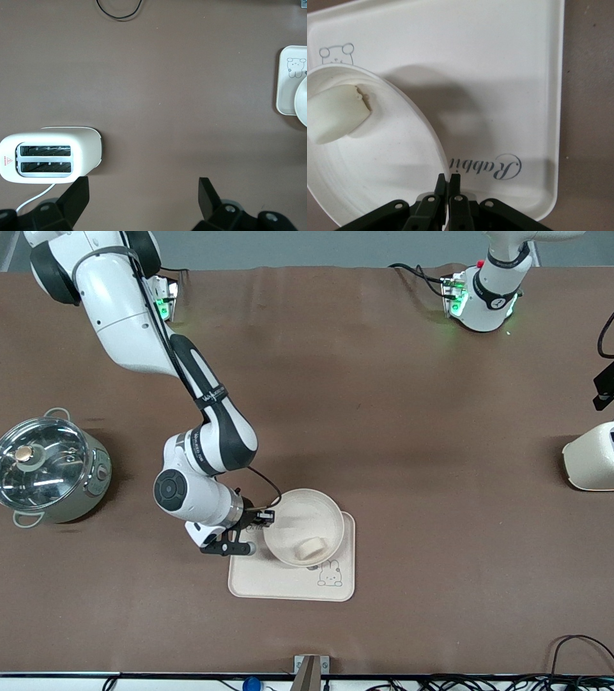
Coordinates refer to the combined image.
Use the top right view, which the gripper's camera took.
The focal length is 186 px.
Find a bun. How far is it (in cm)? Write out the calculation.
Pixel: (335, 118)
Endpoints: (323, 90), (344, 135)
Span in the image = √((344 - 323)² + (135 - 90)²) = 50 px
Real span ≈ 4.4 cm
Distance = focal length × real span / span in the image = 186 × 4.4 / 50 = 16.4 cm
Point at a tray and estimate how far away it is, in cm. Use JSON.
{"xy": [499, 96], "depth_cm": 16.8}
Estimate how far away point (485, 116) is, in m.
0.175
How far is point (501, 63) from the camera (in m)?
0.162
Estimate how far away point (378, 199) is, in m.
0.210
